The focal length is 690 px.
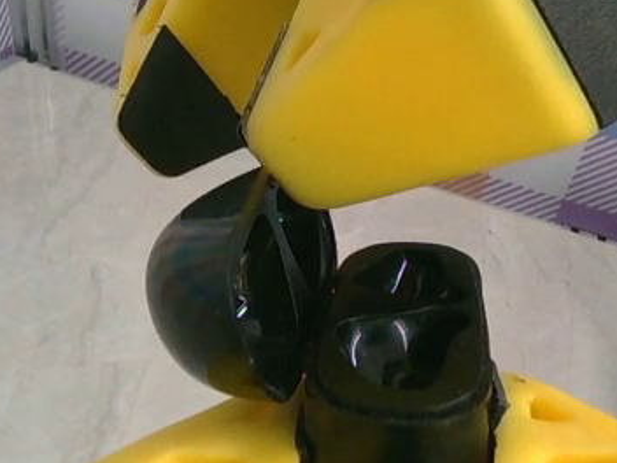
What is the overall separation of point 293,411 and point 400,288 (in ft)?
0.08

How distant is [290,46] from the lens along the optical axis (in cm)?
8.3

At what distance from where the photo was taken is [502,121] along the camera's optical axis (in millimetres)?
79

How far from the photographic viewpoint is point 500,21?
0.07 m

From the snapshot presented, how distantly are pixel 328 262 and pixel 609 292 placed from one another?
0.60 m

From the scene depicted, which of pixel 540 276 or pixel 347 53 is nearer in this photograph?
pixel 347 53

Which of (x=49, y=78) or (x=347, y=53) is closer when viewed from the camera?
(x=347, y=53)

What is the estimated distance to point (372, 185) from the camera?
8.6 cm

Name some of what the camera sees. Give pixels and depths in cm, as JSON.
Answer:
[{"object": "open black charging case", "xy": [397, 423], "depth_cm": 6.5}]

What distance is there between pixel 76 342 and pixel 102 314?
1.16 inches

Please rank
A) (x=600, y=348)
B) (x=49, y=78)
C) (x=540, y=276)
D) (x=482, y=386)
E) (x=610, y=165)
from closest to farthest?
(x=482, y=386) < (x=600, y=348) < (x=540, y=276) < (x=610, y=165) < (x=49, y=78)

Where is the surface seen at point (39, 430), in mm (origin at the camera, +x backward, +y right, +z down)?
(-462, -164, 122)

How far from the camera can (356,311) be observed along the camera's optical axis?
8.1 cm

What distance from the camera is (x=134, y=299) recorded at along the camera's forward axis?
1.805 ft

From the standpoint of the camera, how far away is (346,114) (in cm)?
8.1

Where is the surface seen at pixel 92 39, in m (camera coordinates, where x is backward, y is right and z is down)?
(-0.835, -0.256, -0.229)

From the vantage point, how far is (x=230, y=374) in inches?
2.92

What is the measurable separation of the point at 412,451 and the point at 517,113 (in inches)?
1.55
